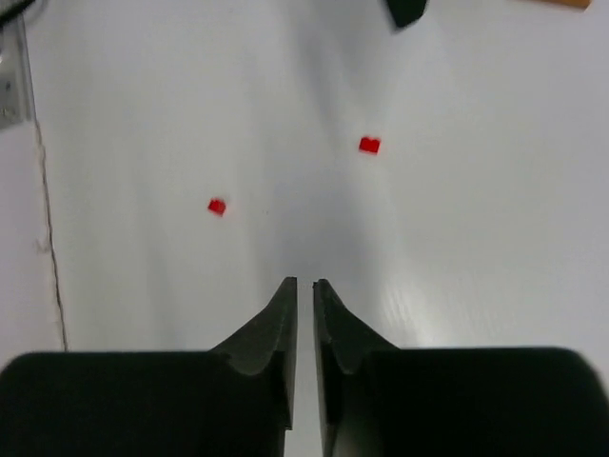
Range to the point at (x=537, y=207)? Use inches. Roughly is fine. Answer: 11 inches
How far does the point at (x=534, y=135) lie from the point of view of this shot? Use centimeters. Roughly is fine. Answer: 29 centimeters
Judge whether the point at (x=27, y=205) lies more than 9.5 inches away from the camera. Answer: yes
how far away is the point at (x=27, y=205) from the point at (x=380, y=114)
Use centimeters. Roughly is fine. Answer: 33 centimeters
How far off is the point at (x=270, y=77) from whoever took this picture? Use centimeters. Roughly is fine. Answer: 33 centimeters
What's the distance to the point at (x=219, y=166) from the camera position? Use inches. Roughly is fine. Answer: 13 inches
